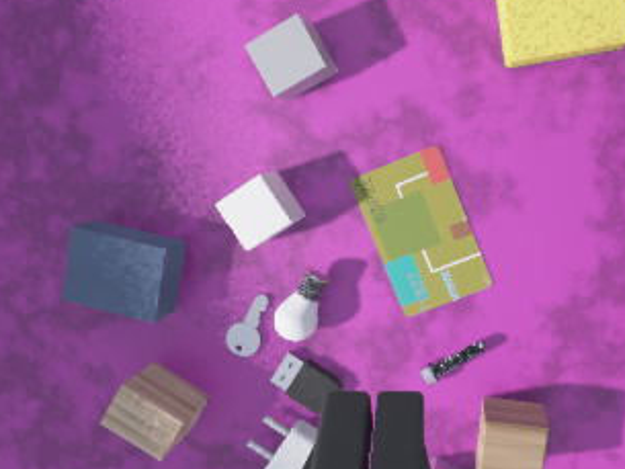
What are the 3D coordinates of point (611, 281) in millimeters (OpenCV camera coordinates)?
(168, 26, 333)

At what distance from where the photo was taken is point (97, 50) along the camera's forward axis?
1.272 ft

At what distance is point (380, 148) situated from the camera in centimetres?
35.5

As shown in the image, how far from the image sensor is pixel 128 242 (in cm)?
37.2

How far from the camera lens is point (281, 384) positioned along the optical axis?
38.4cm

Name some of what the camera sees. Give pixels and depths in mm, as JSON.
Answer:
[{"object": "bulb", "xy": [302, 308], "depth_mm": 359}, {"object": "bolt", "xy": [451, 363], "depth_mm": 353}, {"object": "card", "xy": [421, 232], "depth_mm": 355}, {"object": "block", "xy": [261, 209], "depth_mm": 346}]

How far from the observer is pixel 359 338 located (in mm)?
375

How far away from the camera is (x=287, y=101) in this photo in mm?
364

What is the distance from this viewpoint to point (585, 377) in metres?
0.34

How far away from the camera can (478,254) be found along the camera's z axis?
0.35 meters

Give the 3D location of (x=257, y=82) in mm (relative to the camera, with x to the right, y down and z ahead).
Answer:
(-28, -84, 367)
